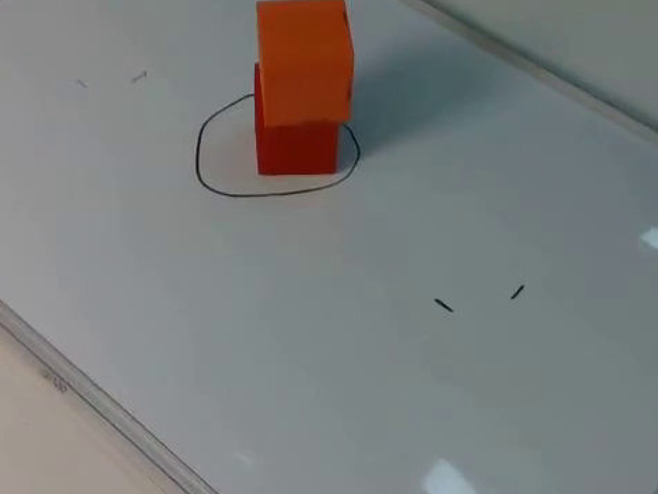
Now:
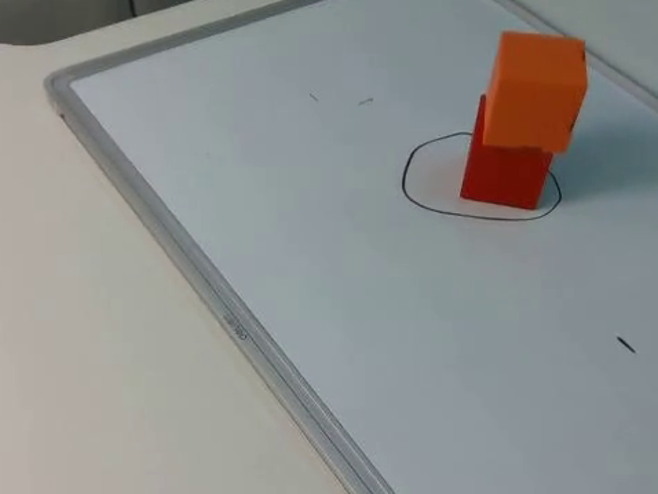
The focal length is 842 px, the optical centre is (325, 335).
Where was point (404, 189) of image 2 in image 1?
[199, 176]
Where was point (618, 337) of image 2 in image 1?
[436, 299]
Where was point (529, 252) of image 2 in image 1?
[338, 223]
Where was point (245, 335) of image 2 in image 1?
[64, 385]
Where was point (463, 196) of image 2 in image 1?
[261, 173]
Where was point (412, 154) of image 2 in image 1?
[201, 132]
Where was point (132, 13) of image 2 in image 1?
out of view
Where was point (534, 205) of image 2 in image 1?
[334, 169]
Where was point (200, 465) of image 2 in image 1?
out of view
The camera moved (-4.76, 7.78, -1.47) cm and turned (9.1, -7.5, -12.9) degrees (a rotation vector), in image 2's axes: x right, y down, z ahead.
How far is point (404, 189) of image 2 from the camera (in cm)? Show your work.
In image 1: (199, 176)
Lens distortion: small
Corrected for the turn = (199, 176) rotated by (-9.1, 7.5, 12.9) degrees = (333, 300)
Parallax in y = 300 - 189 = 111 px
Pixels from centre = 300 - 335 = -35 px
Depth = (focal length × move down - pixels from centre × move ahead) / parallax = (842 × 7.78 - (-35) × (-1.47)) / 111 = (6550.76 - 51.45) / 111 = 6499.31 / 111 = 58.6 cm
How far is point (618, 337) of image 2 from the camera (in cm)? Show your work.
In image 1: (436, 299)
Lens distortion: small
Corrected for the turn = (436, 299) rotated by (-9.1, 7.5, 12.9) degrees = (542, 473)
Parallax in y = 473 - 337 = 136 px
Pixels from centre = 473 - 335 = 138 px
Depth = (focal length × move down - pixels from centre × move ahead) / parallax = (842 × 7.78 - 138 × (-1.47)) / 136 = (6550.76 - (-202.86)) / 136 = 6753.62 / 136 = 49.7 cm
